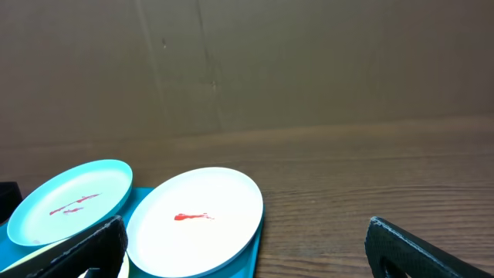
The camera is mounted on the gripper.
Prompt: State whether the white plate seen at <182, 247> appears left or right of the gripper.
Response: left

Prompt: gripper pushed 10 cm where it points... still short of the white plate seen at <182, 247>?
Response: yep

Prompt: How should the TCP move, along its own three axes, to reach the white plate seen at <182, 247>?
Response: 7.7 cm to the left, 17.8 cm down, 15.0 cm forward

